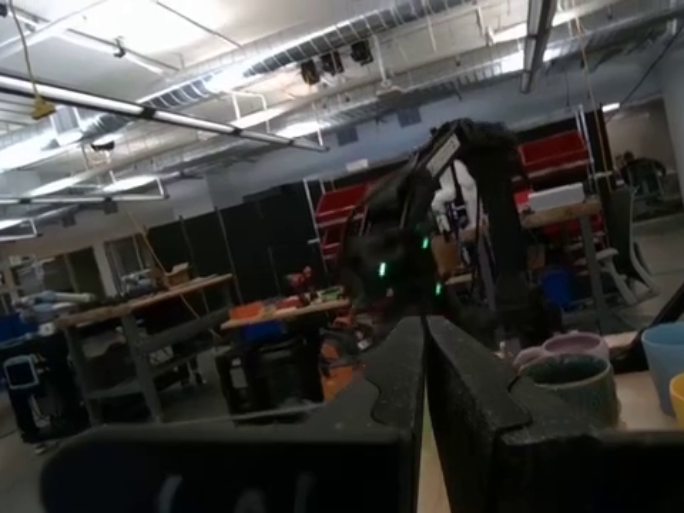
Query: What's the distance between the point at <40, 285> and the point at <476, 265>?
Options: 2.54 m | 4.55 m
Result: 4.55 m
Query: Along the viewing direction, how far away is the point at <175, 175>?
Options: 3.29 m | 5.37 m
Result: 5.37 m
Query: What distance separates the point at <476, 265> from the camera?
Options: 5.79 m | 2.72 m
Result: 2.72 m
